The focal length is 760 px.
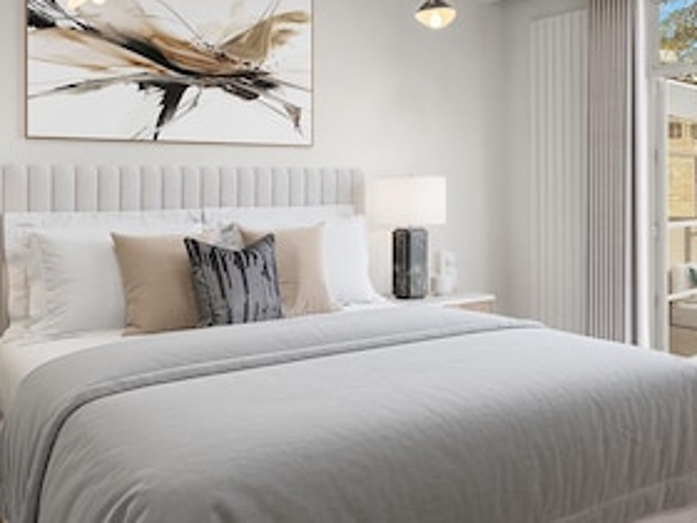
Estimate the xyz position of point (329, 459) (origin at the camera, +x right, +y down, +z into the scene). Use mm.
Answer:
(-49, 461, 1864)

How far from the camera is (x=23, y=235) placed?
132 inches

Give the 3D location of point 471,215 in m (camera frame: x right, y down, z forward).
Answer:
(0.84, -0.34, 5.32)

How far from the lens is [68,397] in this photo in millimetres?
2186

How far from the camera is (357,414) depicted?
203 centimetres

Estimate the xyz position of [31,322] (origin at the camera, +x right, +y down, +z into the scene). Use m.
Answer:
(-1.36, 0.25, 3.23)

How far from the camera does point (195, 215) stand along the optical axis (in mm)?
3809

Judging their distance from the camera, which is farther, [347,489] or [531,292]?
[531,292]

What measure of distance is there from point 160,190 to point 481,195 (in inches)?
96.4

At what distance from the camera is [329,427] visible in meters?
1.95

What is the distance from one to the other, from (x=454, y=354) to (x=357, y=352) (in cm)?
33

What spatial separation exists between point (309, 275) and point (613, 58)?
243 centimetres

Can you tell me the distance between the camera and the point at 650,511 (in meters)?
2.53

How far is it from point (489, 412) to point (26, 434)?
1396mm

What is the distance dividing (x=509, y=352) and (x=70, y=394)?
144cm

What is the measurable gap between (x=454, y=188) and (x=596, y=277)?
1.07 metres

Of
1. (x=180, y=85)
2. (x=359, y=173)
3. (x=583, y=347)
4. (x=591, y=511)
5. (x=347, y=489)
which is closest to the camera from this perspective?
(x=347, y=489)

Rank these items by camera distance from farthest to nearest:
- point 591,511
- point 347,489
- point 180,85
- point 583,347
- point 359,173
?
point 359,173
point 180,85
point 583,347
point 591,511
point 347,489

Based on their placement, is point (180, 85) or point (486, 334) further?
point (180, 85)

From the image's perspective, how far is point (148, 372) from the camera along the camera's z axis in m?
2.31

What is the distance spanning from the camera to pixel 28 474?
7.34ft

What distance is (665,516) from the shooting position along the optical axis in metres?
2.65

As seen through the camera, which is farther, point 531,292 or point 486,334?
point 531,292
